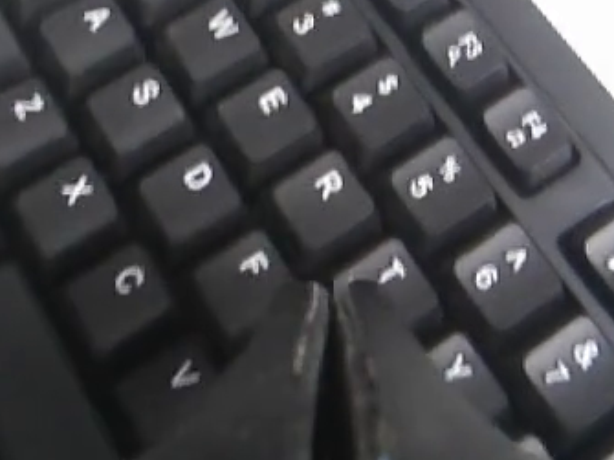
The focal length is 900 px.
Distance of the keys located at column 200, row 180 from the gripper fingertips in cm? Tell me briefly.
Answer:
That's about 5.1 centimetres.
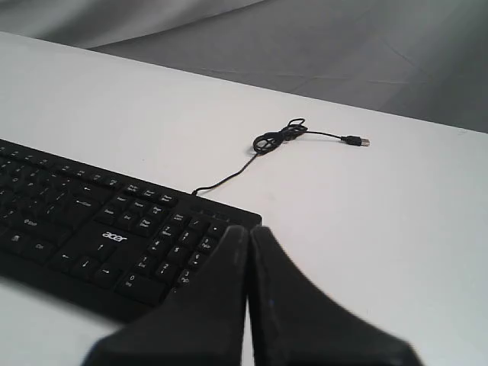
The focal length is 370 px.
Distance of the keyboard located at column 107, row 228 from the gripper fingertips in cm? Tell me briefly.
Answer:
That's about 24.9 centimetres.
